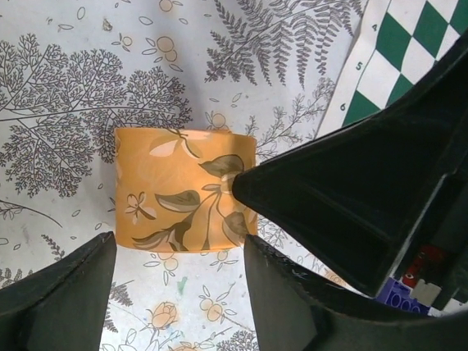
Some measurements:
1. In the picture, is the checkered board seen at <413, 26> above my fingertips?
yes
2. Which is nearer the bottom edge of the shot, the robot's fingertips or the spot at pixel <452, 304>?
the spot at pixel <452, 304>
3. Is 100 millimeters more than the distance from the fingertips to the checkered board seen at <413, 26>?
no
